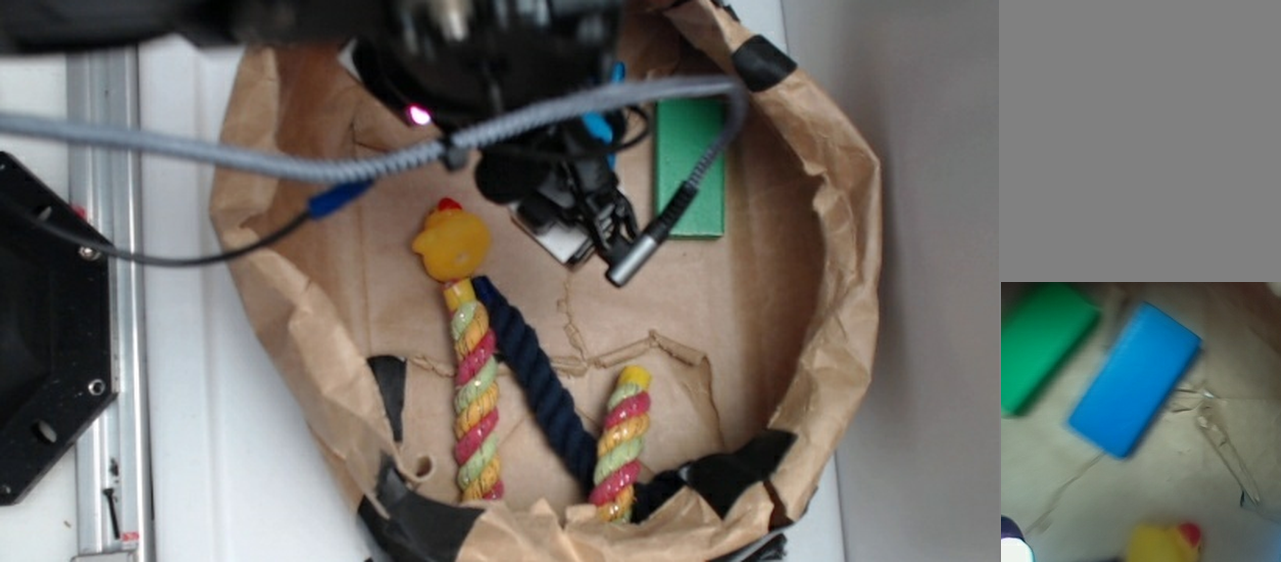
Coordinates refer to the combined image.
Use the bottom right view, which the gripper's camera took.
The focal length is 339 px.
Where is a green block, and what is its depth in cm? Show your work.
Location: (1032, 342)
Edges: (1004, 321), (1058, 366)
Size in pixels = √((1058 − 1004)² + (366 − 321)²) = 70 px
True size ≈ 3.1 cm
Distance from the camera = focal length × true size / size in pixels = 339 × 3.1 / 70 = 15.0 cm
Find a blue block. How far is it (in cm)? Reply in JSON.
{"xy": [1135, 379], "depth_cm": 13.8}
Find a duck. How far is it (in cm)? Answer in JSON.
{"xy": [1160, 560], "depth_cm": 13.5}
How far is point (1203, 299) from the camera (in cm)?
15.4
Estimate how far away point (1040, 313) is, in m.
0.145
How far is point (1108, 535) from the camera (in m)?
0.149
